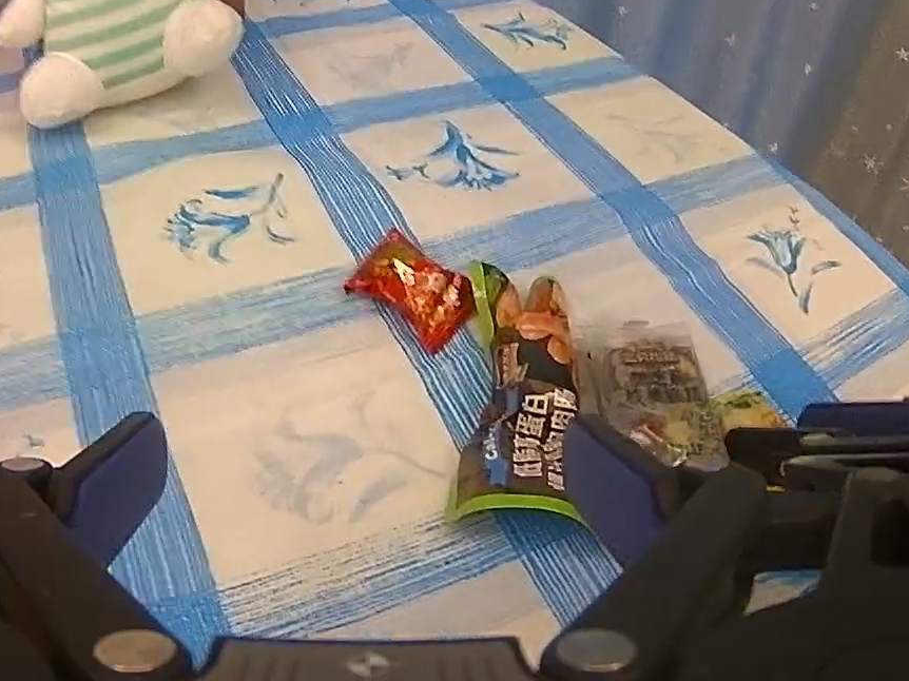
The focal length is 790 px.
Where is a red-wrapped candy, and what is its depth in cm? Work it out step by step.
Position in the image: (437, 297)
Edges: (368, 256), (461, 325)
Size in the image = √((461 - 368)² + (325 - 256)²) = 116 px
Physical size ≈ 4.3 cm
Depth = focal length · physical size / size in the image = 790 · 4.3 / 116 = 29.3 cm
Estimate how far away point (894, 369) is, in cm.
27.7
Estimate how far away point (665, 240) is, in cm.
33.4
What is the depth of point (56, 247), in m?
0.31
